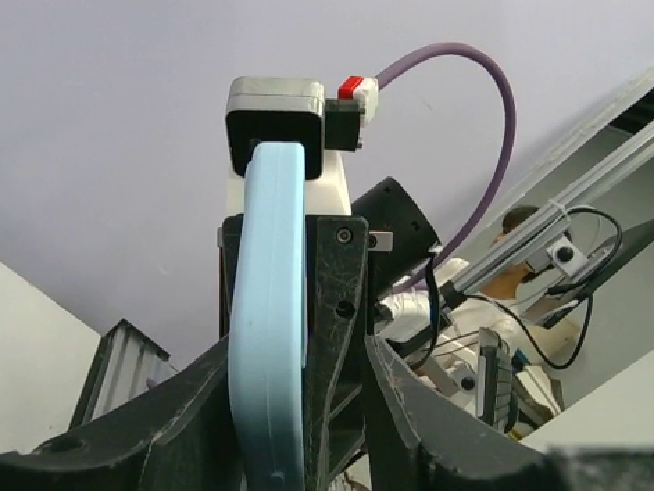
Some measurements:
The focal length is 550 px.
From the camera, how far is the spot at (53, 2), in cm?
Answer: 63.1 centimetres
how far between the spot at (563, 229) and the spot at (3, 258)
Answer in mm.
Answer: 779 millimetres
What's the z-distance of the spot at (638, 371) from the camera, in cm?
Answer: 233.9 centimetres
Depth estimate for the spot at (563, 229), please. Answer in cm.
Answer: 79.3 centimetres
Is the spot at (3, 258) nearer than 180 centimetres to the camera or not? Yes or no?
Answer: yes
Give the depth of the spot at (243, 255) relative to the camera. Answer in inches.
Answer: 4.2 inches
